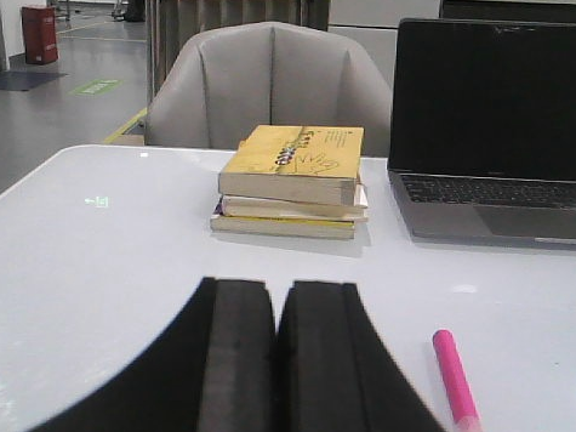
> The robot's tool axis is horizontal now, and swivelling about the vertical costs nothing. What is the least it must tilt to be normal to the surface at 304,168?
about 87 degrees
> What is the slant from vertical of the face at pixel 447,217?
about 90 degrees
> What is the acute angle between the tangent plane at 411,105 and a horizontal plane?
about 81 degrees
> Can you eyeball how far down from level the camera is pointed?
about 23 degrees
